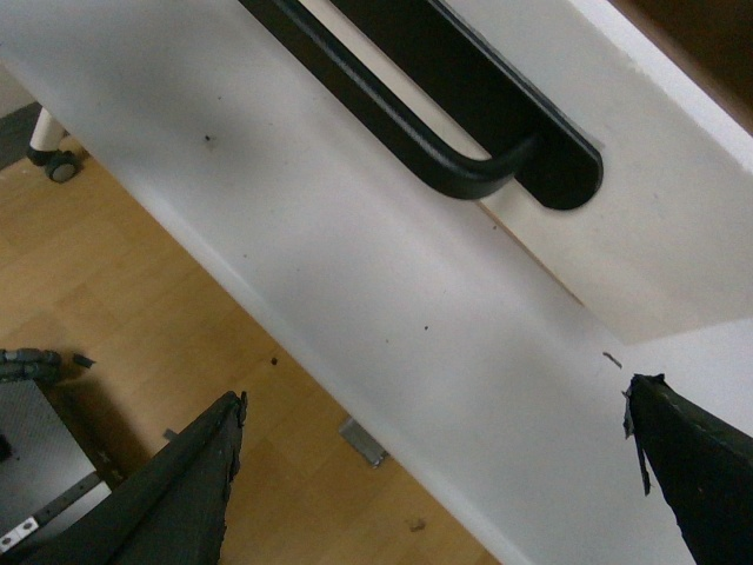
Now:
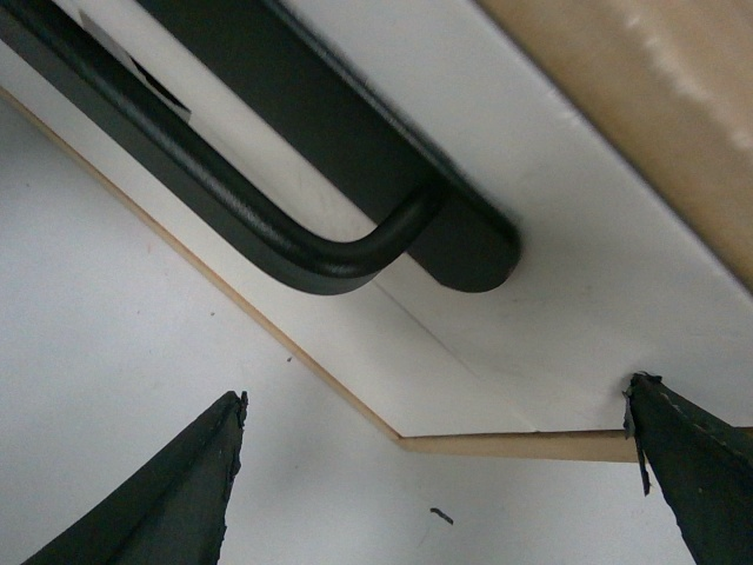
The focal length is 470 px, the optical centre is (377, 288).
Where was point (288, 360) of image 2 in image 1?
[496, 231]
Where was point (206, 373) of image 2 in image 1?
[439, 231]
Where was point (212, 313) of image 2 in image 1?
hidden
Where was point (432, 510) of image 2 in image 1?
[606, 356]
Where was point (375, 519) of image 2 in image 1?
[562, 353]
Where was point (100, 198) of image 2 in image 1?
hidden
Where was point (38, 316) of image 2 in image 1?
[333, 181]
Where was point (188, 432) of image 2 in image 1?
on the gripper
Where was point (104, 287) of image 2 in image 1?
[371, 167]
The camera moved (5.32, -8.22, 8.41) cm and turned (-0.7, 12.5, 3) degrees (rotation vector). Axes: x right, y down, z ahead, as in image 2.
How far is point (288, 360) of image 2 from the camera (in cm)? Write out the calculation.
Match in image 1: (496, 231)
Lens distortion: small
Without the rotation = (496, 231) rotated by (0.7, -12.5, -3) degrees = (388, 224)
Parallax in y = 224 - 360 = -136 px
Pixels from centre = 224 - 288 = -64 px
Depth = (focal length · move down - pixels from centre · move ahead) / parallax = (470 · (-8.22) - (-64) · 8.41) / (-136) = (-3863.4 - (-538.24)) / (-136) = -3325.16 / (-136) = 24.4 cm
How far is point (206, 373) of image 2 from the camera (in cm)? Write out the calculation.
Match in image 1: (439, 231)
Lens distortion: small
Without the rotation = (439, 231) rotated by (0.7, -12.5, -3) degrees = (333, 225)
Parallax in y = 225 - 373 = -148 px
Pixels from centre = 225 - 288 = -63 px
Depth = (focal length · move down - pixels from centre · move ahead) / parallax = (470 · (-8.22) - (-63) · 8.41) / (-148) = (-3863.4 - (-529.83)) / (-148) = -3333.57 / (-148) = 22.5 cm
